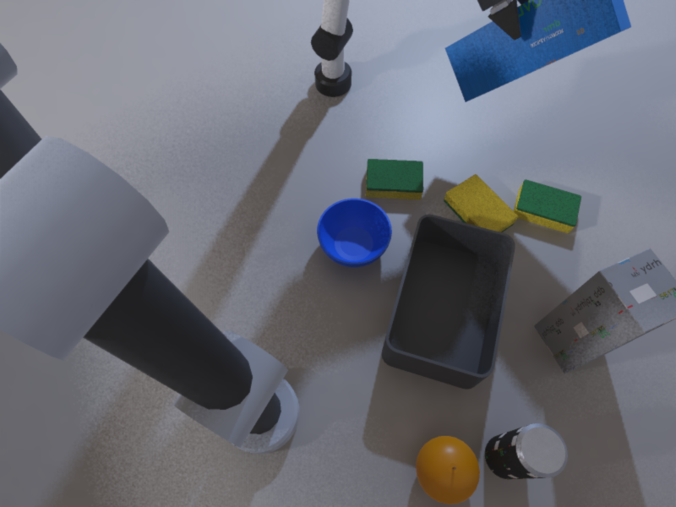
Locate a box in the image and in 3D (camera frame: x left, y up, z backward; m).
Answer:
(536, 42), at (-0.255, 0.270, -0.612)

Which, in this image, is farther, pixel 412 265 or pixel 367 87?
pixel 367 87

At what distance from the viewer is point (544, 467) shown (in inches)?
19.28

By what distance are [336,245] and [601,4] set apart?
1.500ft

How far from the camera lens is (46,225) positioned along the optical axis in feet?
0.698

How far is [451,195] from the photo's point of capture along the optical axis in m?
0.762

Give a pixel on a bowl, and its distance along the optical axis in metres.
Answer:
(354, 232), 0.759 metres

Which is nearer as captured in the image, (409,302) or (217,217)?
(409,302)

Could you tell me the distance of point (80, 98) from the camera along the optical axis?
0.896 metres

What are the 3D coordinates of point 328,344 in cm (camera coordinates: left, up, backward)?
(1.4, -13.0, -68.5)

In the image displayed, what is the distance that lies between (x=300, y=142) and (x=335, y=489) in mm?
554

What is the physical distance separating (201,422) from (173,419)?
253 millimetres

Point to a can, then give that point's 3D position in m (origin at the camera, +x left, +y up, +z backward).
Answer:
(526, 453), at (-0.196, -0.207, -0.496)

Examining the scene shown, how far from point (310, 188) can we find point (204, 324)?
0.480 metres

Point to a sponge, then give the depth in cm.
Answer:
[395,179], 77.4 cm

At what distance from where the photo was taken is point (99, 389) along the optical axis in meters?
0.662

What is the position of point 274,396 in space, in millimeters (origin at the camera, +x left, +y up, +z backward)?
(75, -168, -560)

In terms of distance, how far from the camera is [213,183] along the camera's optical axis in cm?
80.9

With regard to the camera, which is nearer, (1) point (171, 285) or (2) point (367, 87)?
(1) point (171, 285)

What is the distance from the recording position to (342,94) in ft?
2.902

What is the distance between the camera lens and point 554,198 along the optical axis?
2.477 ft
